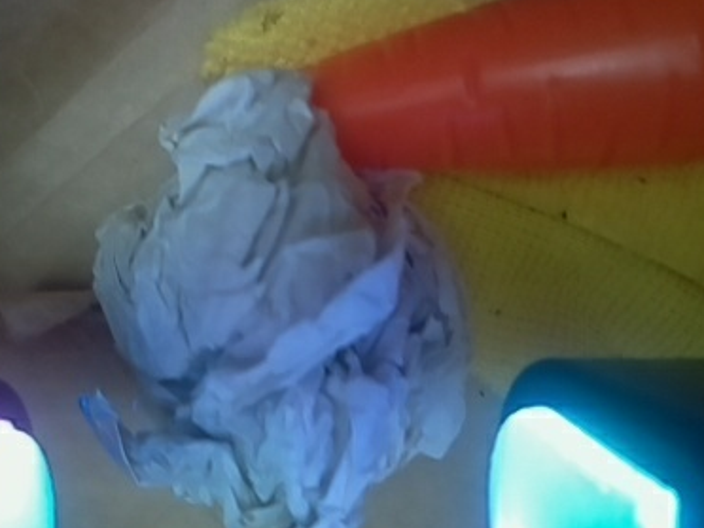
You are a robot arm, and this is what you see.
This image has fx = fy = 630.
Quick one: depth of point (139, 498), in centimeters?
11.3 cm
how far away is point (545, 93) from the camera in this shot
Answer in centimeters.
8.3 cm
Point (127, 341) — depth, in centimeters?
7.9 cm
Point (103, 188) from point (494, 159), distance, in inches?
2.5 in
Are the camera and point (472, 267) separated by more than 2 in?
yes
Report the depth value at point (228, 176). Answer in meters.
0.070 m
